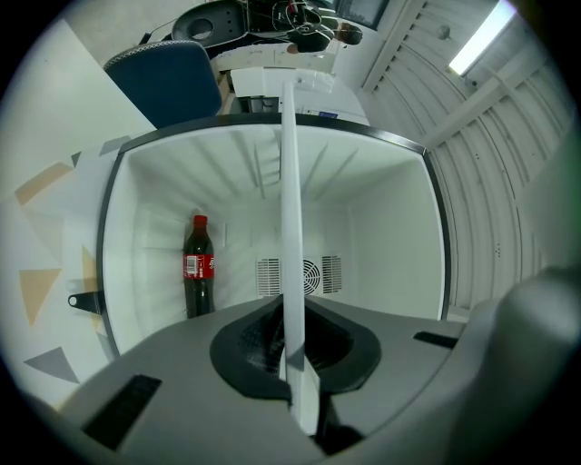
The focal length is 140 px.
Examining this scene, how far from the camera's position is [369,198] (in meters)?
0.243

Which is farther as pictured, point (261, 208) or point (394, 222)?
point (261, 208)

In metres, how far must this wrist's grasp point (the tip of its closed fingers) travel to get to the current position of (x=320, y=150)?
0.153

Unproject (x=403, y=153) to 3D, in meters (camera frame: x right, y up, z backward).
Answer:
(0.150, 0.102, -0.135)

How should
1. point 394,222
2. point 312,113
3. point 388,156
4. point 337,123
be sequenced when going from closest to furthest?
1. point 337,123
2. point 388,156
3. point 394,222
4. point 312,113

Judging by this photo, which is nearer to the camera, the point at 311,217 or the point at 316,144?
the point at 316,144

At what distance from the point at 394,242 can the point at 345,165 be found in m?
0.144

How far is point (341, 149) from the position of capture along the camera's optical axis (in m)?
0.140

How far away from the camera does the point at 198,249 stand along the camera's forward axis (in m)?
0.234

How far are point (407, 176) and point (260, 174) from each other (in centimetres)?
21.4

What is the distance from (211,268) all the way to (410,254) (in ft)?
1.126

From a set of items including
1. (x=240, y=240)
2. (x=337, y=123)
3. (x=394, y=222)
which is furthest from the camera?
(x=240, y=240)

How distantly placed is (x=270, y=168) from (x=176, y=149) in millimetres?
120

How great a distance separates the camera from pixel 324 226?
1.035 feet

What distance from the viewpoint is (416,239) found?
152 mm

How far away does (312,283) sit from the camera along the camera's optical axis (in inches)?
11.40

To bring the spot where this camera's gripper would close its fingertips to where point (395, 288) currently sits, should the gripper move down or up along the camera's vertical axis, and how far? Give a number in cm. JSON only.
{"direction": "down", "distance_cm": 4.2}

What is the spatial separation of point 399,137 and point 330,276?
11.39 inches

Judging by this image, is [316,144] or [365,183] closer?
[316,144]

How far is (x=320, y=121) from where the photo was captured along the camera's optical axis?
0.396 feet

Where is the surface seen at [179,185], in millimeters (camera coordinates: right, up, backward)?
(-180, 74, -184)

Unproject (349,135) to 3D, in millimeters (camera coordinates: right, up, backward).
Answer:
(64, 102, -123)

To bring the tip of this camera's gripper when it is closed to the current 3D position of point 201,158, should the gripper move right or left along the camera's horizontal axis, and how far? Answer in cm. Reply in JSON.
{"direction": "left", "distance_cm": 11.6}

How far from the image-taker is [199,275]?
0.222 meters

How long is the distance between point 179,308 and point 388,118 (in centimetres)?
289.9

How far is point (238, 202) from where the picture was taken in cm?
28.1

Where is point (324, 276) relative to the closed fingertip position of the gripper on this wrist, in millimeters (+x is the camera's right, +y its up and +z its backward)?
(72, -51, -189)
